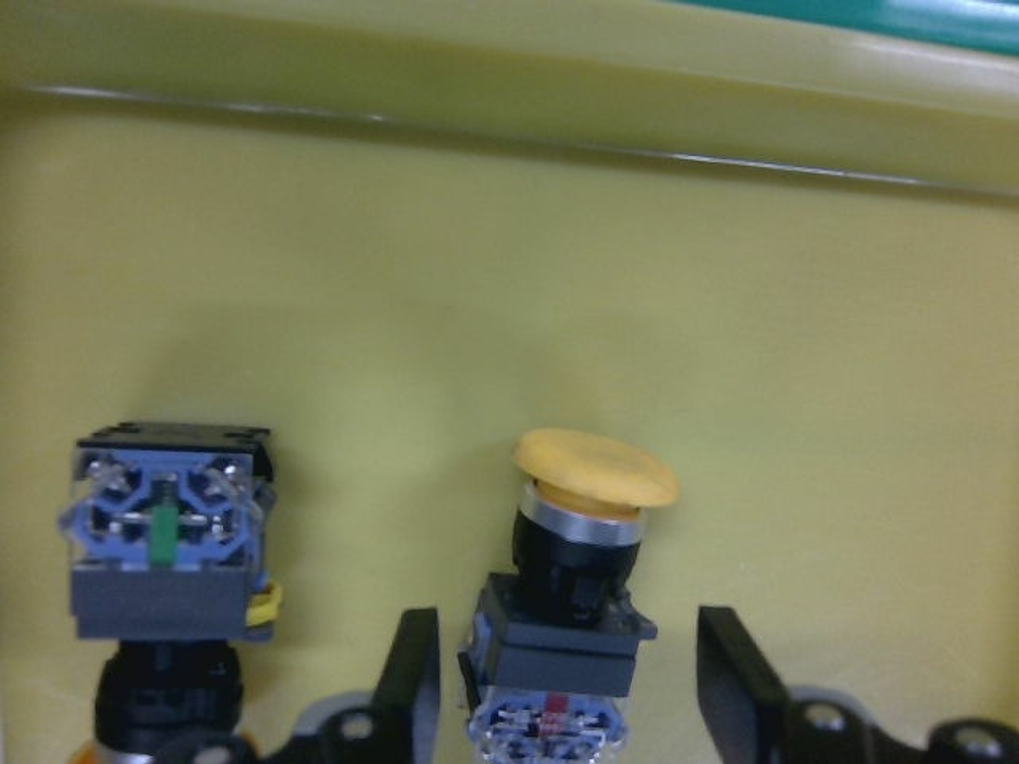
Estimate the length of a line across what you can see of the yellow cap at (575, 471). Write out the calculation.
Actual size ≈ 4.0 cm
Endpoints: (514, 459), (678, 492)
Apparent size = √((678 − 514)² + (492 − 459)²) = 167 px
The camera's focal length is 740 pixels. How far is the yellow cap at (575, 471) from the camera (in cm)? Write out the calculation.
Distance from the camera = focal length × actual size / apparent size = 740 × 4.0 / 167 = 17.7 cm
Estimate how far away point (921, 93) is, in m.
0.163
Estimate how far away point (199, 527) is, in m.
0.146
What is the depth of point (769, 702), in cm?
11.2
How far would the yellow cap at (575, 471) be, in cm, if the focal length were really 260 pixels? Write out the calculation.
Distance from the camera = focal length × actual size / apparent size = 260 × 4.0 / 167 = 6.2 cm
